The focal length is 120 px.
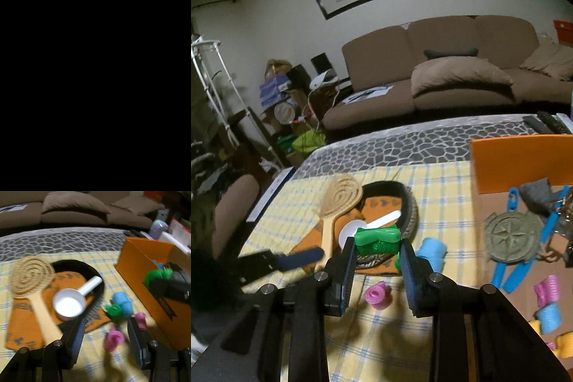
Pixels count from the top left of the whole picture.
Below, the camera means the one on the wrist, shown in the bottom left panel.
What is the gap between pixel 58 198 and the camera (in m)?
0.676

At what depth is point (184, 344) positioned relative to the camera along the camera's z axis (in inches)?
6.01

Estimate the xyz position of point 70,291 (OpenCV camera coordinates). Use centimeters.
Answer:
(-3.7, 0.8, 17.9)

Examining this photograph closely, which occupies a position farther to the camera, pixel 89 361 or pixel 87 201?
pixel 87 201

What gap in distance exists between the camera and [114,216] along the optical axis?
3.181 ft

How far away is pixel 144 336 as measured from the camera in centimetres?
7.7

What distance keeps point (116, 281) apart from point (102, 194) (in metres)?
1.498

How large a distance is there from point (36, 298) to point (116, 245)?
0.362 m

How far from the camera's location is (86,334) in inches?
7.08

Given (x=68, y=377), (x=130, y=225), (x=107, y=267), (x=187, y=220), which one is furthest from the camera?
(x=187, y=220)

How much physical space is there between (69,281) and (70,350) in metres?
0.164

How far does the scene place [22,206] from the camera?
70.9cm

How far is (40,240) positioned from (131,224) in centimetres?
103.2

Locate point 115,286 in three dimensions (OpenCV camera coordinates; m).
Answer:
(0.047, -0.001, 0.273)

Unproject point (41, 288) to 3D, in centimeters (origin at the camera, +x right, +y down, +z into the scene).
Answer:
(-8.1, 0.2, 16.8)

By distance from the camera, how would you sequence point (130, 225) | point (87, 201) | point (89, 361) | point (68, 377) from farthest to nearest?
1. point (130, 225)
2. point (87, 201)
3. point (89, 361)
4. point (68, 377)

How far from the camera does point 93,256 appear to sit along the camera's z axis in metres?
0.336

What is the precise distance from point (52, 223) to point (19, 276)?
30.52 inches

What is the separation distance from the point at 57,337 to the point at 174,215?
277.7cm

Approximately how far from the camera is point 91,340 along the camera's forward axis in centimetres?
17.4

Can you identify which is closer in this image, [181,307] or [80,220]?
[181,307]

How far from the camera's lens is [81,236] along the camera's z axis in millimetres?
427

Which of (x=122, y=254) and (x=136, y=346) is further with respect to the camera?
(x=122, y=254)
